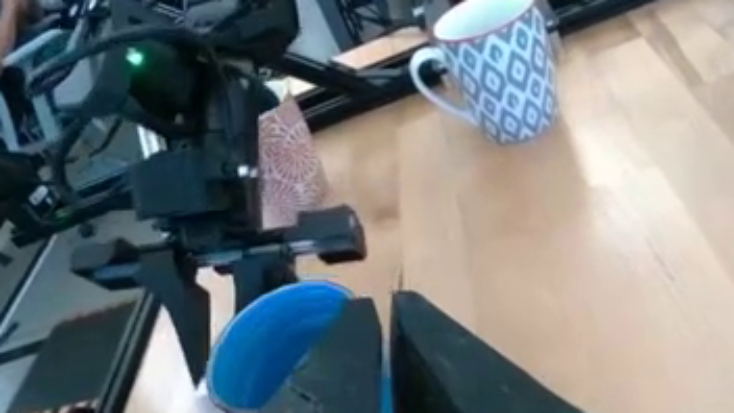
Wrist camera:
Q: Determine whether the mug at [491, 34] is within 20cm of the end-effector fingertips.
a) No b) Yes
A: a
